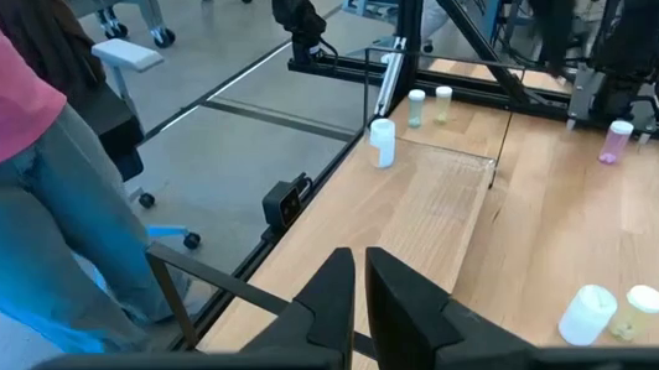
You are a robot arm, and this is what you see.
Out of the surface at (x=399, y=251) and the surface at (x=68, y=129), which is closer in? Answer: The surface at (x=399, y=251).
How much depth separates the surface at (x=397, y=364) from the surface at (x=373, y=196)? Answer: 437 mm.
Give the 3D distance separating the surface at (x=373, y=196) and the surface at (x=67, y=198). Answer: 703 mm.
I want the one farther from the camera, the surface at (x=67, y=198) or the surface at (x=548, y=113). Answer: The surface at (x=67, y=198).
